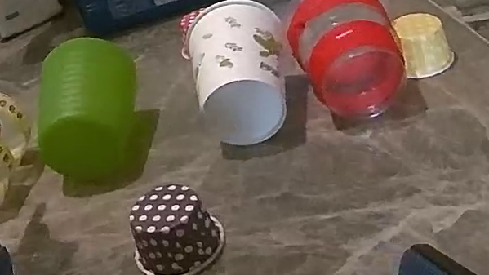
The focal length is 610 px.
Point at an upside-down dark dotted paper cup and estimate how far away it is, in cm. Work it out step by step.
Position in the image: (174, 230)
Edges: (132, 238), (222, 226)
Apparent size = sqrt((222 - 132)**2 + (238 - 226)**2) = 91 px
Real size ~ 4.8 cm
Distance = focal length * real size / apparent size = 610 * 4.8 / 91 = 32.2 cm
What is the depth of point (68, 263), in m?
0.335
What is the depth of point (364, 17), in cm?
36.0
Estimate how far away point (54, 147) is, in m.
0.381
